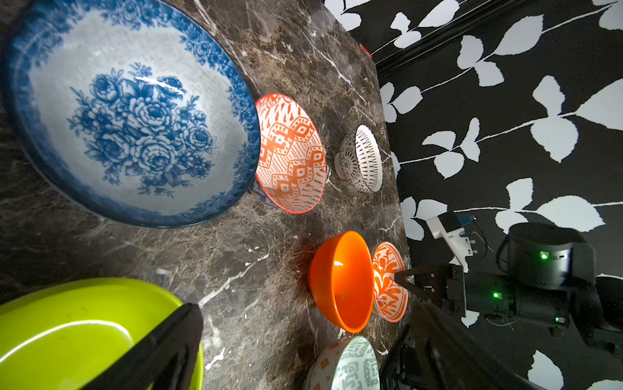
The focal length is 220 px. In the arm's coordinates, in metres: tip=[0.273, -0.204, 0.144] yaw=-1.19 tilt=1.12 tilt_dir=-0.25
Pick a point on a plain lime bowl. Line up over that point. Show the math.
Plain lime bowl: at (72, 327)
Where the gripper would land: (178, 294)
Error right in the image: about -0.058 m
Error up in the image: about -0.011 m
Image right, in the arm's axes = (cos(yaw), sin(yaw)) = (cos(-1.19), sin(-1.19)) = (0.372, -0.928)
Image up, in the arm's axes = (-sin(yaw), cos(yaw)) = (0.928, 0.372)
Move = error right * image right + error up * image up = -0.058 * (0.372, -0.928) + (-0.011) * (0.928, 0.372) = (-0.032, 0.050) m
New position = tip + move = (0.273, -0.204) + (-0.032, 0.050) = (0.241, -0.154) m
Length of the move = sqrt((-0.032)^2 + 0.050^2) = 0.059 m
Lined up before moving (within 0.02 m)? 0.059 >= 0.02, so no
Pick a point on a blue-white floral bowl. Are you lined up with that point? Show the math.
Blue-white floral bowl: at (130, 104)
Where the gripper would land: (178, 294)
Error right in the image: about -0.065 m
Error up in the image: about 0.112 m
Image right, in the arm's axes = (cos(yaw), sin(yaw)) = (cos(-1.19), sin(-1.19)) = (0.372, -0.928)
Image up, in the arm's axes = (-sin(yaw), cos(yaw)) = (0.928, 0.372)
Move = error right * image right + error up * image up = -0.065 * (0.372, -0.928) + 0.112 * (0.928, 0.372) = (0.080, 0.102) m
New position = tip + move = (0.273, -0.204) + (0.080, 0.102) = (0.353, -0.102) m
Length of the move = sqrt(0.080^2 + 0.102^2) = 0.130 m
Lined up (within 0.02 m)? 0.130 >= 0.02, so no
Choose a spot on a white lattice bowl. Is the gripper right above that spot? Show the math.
White lattice bowl: at (353, 161)
Where the gripper would land: (178, 294)
Error right in the image: about 0.202 m
Error up in the image: about 0.168 m
Image right, in the arm's axes = (cos(yaw), sin(yaw)) = (cos(-1.19), sin(-1.19)) = (0.372, -0.928)
Image up, in the arm's axes = (-sin(yaw), cos(yaw)) = (0.928, 0.372)
Move = error right * image right + error up * image up = 0.202 * (0.372, -0.928) + 0.168 * (0.928, 0.372) = (0.231, -0.125) m
New position = tip + move = (0.273, -0.204) + (0.231, -0.125) = (0.504, -0.329) m
Length of the move = sqrt(0.231^2 + (-0.125)^2) = 0.263 m
Lined up (within 0.02 m)? 0.263 >= 0.02, so no
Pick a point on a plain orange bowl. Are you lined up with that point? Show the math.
Plain orange bowl: at (340, 268)
Where the gripper would land: (178, 294)
Error right in the image: about 0.215 m
Error up in the image: about 0.021 m
Image right, in the arm's axes = (cos(yaw), sin(yaw)) = (cos(-1.19), sin(-1.19)) = (0.372, -0.928)
Image up, in the arm's axes = (-sin(yaw), cos(yaw)) = (0.928, 0.372)
Move = error right * image right + error up * image up = 0.215 * (0.372, -0.928) + 0.021 * (0.928, 0.372) = (0.099, -0.192) m
New position = tip + move = (0.273, -0.204) + (0.099, -0.192) = (0.372, -0.396) m
Length of the move = sqrt(0.099^2 + (-0.192)^2) = 0.216 m
Lined up (within 0.02 m)? 0.216 >= 0.02, so no
